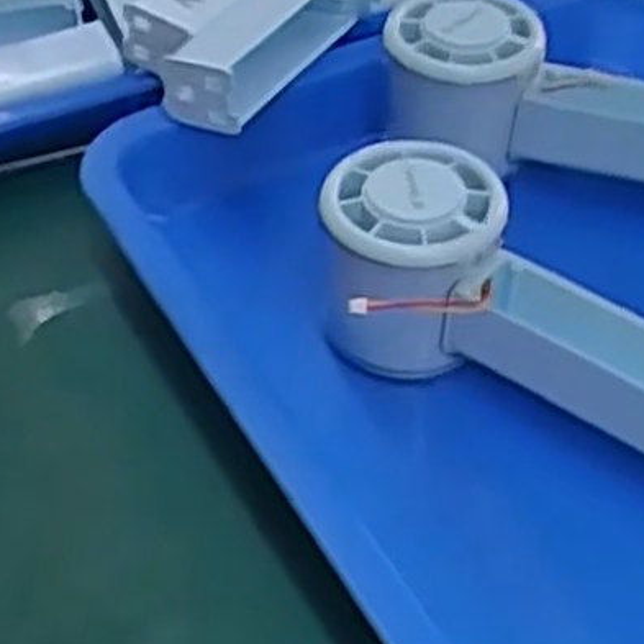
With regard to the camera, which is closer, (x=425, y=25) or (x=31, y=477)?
(x=31, y=477)

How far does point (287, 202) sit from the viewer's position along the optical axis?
451 mm

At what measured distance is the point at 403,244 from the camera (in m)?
0.351

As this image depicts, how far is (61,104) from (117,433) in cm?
15.7

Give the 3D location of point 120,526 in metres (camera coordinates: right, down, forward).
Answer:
(-0.060, 0.061, 0.352)

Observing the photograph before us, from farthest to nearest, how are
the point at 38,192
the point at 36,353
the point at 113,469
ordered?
1. the point at 38,192
2. the point at 36,353
3. the point at 113,469

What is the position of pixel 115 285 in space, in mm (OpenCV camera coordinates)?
(-75, -13, 431)

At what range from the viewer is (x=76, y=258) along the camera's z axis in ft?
1.439

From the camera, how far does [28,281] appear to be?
43.5cm

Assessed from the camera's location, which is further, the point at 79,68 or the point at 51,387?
the point at 79,68

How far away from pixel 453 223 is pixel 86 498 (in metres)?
0.139

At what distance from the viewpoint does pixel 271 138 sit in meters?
0.449

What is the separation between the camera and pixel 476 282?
362mm

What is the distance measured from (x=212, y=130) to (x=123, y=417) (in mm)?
122

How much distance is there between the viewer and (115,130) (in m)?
0.435

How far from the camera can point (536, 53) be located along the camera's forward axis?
42.8 centimetres

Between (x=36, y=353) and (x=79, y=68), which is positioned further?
(x=79, y=68)

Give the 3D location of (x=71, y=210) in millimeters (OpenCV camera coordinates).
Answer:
(-95, -42, 455)

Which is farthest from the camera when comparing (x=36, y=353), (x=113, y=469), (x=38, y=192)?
(x=38, y=192)

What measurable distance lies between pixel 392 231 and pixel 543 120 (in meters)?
0.113

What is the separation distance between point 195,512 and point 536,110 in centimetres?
19.7

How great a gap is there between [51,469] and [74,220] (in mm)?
117

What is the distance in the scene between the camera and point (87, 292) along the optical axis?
0.430 meters
